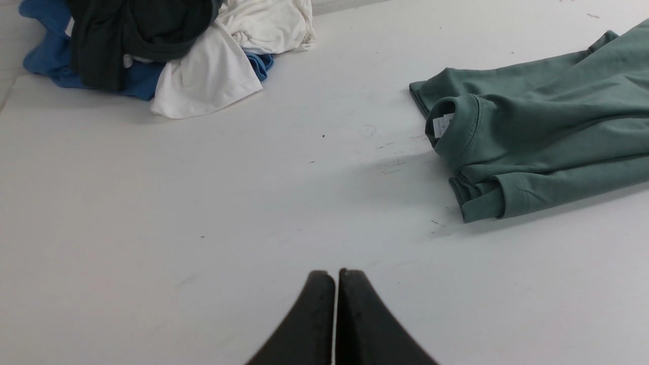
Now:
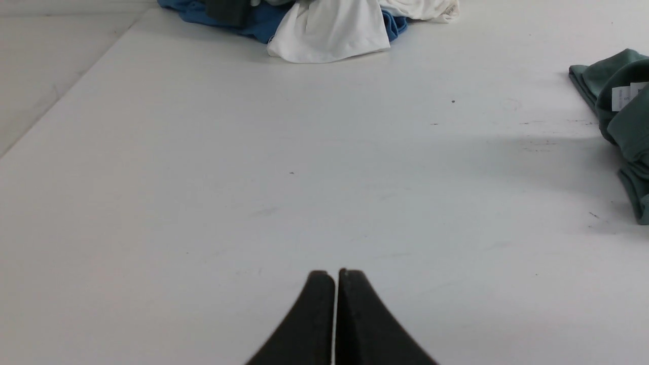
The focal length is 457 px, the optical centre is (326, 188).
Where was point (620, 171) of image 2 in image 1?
[450, 180]
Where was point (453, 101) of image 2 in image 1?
[323, 135]
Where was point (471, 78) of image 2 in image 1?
[334, 108]
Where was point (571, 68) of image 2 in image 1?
[410, 85]
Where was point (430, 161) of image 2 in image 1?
[312, 200]
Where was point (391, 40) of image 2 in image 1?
[262, 81]
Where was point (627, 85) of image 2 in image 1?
[442, 116]
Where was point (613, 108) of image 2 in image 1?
[435, 135]
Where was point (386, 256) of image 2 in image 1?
[289, 295]
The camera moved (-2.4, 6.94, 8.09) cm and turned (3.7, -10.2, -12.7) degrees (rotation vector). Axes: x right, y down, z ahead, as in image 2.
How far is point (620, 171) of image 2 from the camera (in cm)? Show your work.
Match in image 1: (450, 180)
Lens distortion: small
With the camera's turn undone = (450, 180) rotated by (-3.7, 10.2, 12.7) degrees = (538, 249)
Parallax in x = 538 − 620 = -82 px
Pixels from centre = 538 − 326 = 212 px
Depth = (focal length × move right − pixels from centre × move ahead) / parallax = (457 × (-2.4) − 212 × 8.09) / (-82) = (-1096.8 − 1715.08) / (-82) = -2811.88 / (-82) = 34.3 cm
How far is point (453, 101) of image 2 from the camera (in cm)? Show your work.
Match in image 1: (323, 135)
Lens distortion: small
With the camera's turn undone = (323, 135) rotated by (-3.7, 10.2, 12.7) degrees = (413, 174)
Parallax in y = 174 − 101 = 73 px
Pixels from centre = 174 − 188 = -14 px
Depth = (focal length × move down − pixels from centre × move ahead) / parallax = (457 × 6.94 − (-14) × 8.09) / 73 = (3171.58 − (-113.26)) / 73 = 3284.84 / 73 = 45.0 cm
